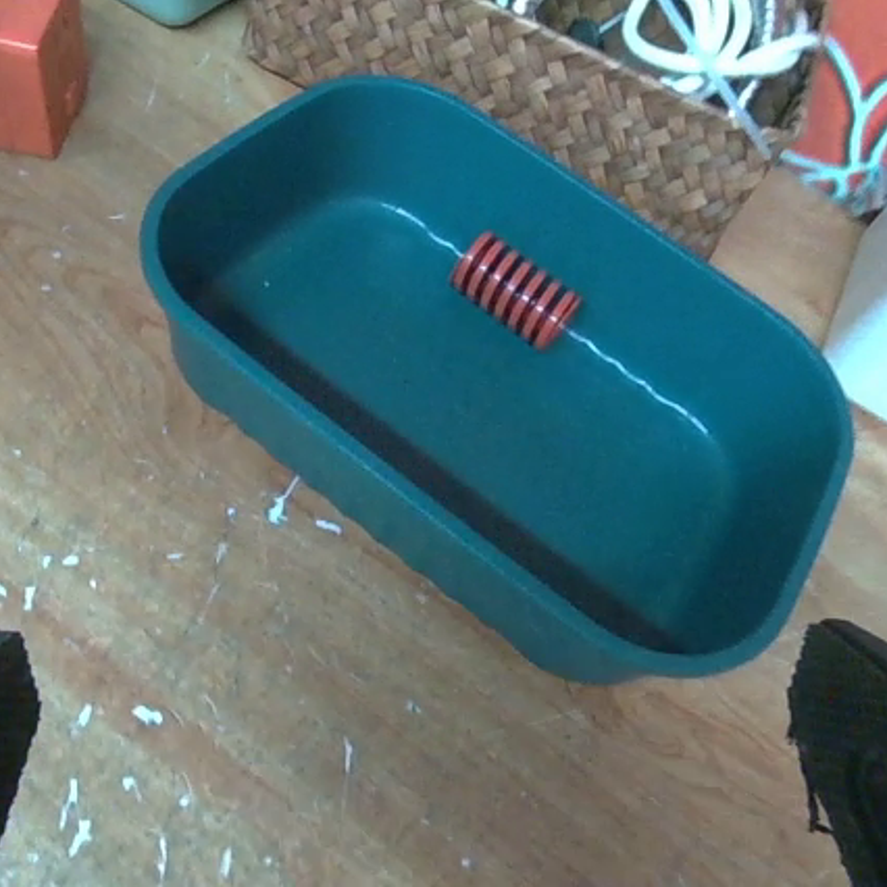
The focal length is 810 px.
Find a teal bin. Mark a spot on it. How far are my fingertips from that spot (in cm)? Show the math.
Where the fingertips would meet: at (413, 662), depth ≈ 9.6 cm
Teal bin: at (617, 490), depth ≈ 32.4 cm
Forward = object depth - fingertip depth = 32.4 - 9.6 = 22.8 cm
Right of the fingertips ≈ 8.4 cm
Down from the fingertips ≈ 1.0 cm
Straight-line distance = √(forward² + right² + down²) = √(22.8² + 8.4² + 1.0²) = 24.3 cm
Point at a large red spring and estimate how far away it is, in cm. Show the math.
Position in the image: (502, 282)
Edges: (464, 255), (564, 326)
Span in the image = √((564 - 464)² + (326 - 255)²) = 123 px
Physical span ≈ 5.2 cm
Distance from the camera = focal length × physical span / span in the image = 810 × 5.2 / 123 = 34.2 cm
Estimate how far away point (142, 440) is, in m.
0.292
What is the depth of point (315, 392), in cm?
31.7
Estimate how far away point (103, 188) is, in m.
0.352
